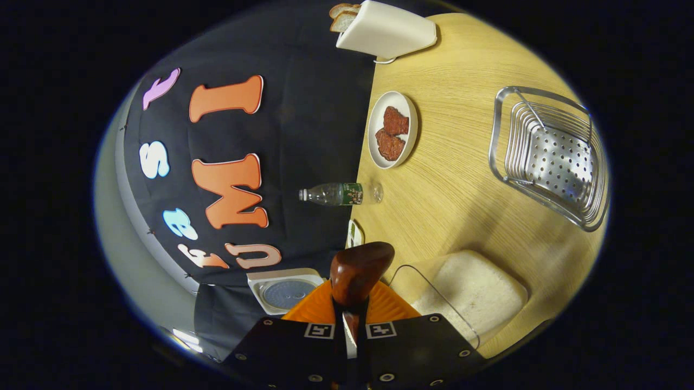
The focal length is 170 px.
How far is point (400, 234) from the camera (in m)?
0.401
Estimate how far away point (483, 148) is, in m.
0.163
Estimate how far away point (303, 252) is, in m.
0.918
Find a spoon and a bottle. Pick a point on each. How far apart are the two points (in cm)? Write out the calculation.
Spoon: pixel (360, 271), depth ~ 8.3 cm
Bottle: pixel (339, 194), depth ~ 43.6 cm
Difference across the image ~ 6.4 cm
Depth difference = 43.6 - 8.3 = 35.3 cm
Distance = sqrt(difference across the image**2 + depth difference**2) = sqrt(6.4**2 + 35.3**2) = 35.9 cm
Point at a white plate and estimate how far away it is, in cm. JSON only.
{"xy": [376, 129], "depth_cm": 43.6}
